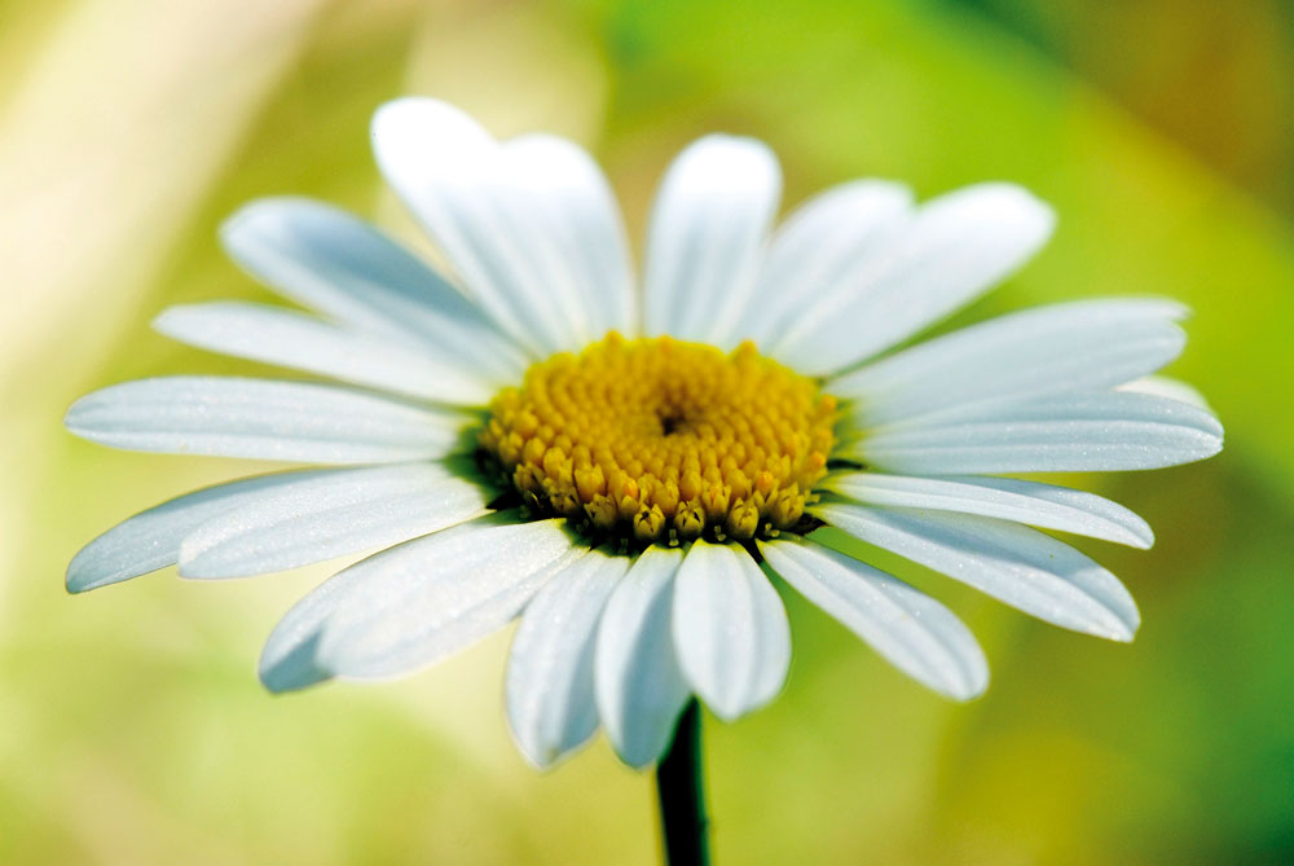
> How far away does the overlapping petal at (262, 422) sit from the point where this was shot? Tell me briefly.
About 0.077 metres from the camera.
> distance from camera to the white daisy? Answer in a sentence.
It's roughly 0.080 metres from the lens.
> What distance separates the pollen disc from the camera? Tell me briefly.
0.080 metres from the camera.
